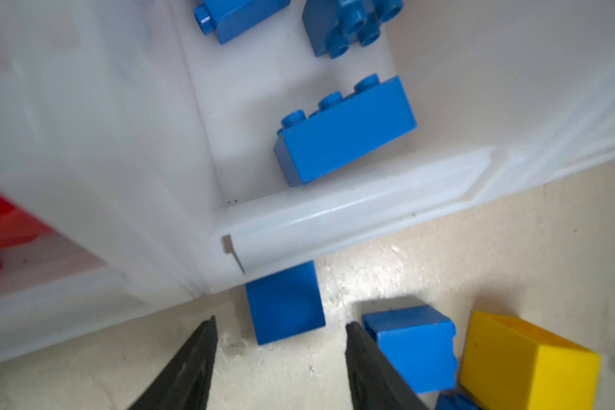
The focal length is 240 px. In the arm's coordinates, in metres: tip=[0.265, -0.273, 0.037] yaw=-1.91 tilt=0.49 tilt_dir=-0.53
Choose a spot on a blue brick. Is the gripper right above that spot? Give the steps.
Blue brick: at (355, 124)
Spot straight below the gripper: (278, 325)
Gap right in the image ≈ 0.025 m
Gap up in the image ≈ 0.077 m
Image right, in the arm's axes = (cos(yaw), sin(yaw)) = (cos(-1.91), sin(-1.91)) = (-0.333, -0.943)
Image up, in the arm's axes = (-sin(yaw), cos(yaw)) = (0.943, -0.333)
Move = gap right × image right + gap up × image up = 0.025 × (-0.333, -0.943) + 0.077 × (0.943, -0.333) = (0.064, -0.049) m
Target = tip + move = (0.265, -0.273) + (0.064, -0.049) = (0.329, -0.322) m
Length of the move = √(0.064² + (-0.049)²) = 0.081 m
Lined up (within 0.02 m)? 0.081 ≥ 0.02, so no
